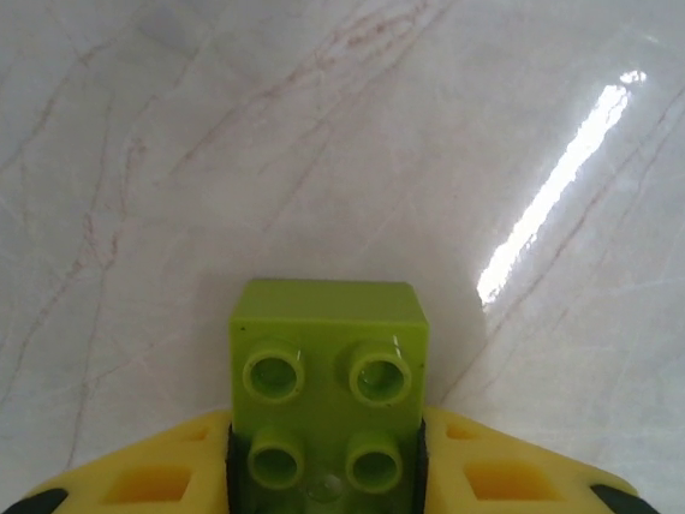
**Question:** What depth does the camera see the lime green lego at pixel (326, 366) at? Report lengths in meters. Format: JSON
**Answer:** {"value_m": 0.075}

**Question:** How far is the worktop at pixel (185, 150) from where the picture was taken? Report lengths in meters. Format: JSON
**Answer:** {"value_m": 0.084}

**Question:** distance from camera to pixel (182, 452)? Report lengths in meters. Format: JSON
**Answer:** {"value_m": 0.071}

